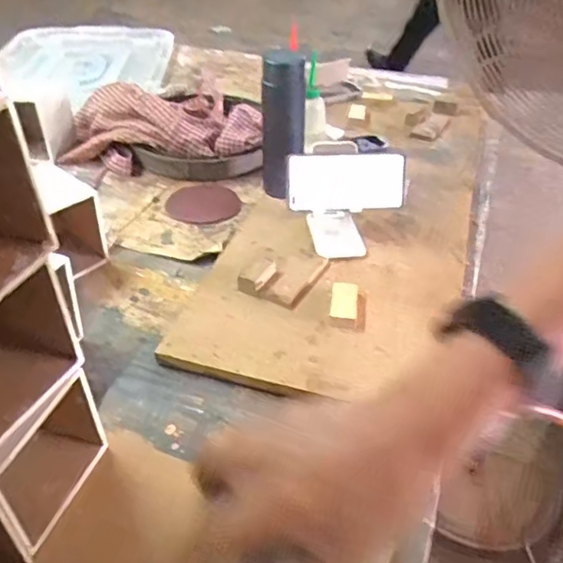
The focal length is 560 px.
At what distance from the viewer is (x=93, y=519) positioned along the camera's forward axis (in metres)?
0.481

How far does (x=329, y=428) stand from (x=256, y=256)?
0.945ft

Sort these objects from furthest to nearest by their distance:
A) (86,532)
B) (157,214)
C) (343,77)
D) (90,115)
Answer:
(343,77) > (90,115) > (157,214) > (86,532)

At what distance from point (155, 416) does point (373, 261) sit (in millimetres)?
359

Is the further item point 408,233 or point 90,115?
point 90,115

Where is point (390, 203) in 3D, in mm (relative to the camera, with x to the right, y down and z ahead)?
(151, -109, 781)

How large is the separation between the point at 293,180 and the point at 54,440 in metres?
0.440

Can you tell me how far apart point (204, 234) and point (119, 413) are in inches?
12.98

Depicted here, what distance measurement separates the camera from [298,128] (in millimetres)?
819

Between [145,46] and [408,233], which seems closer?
[408,233]

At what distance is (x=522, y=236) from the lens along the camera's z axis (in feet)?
3.135

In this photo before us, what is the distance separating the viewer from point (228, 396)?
0.589 meters

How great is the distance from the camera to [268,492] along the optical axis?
26.4 cm

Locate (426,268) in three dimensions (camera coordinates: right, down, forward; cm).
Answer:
(20.5, -1.9, 78.9)

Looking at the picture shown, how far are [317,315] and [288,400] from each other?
0.408ft

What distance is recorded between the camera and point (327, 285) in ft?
2.365

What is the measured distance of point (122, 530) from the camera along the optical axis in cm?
47.5

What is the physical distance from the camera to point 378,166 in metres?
0.769

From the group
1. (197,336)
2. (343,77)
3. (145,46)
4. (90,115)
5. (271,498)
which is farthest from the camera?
(145,46)

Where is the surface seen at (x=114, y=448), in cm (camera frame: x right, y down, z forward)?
(-16.1, 16.1, 53.9)

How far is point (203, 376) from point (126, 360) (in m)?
0.097

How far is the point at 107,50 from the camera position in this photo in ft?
5.111
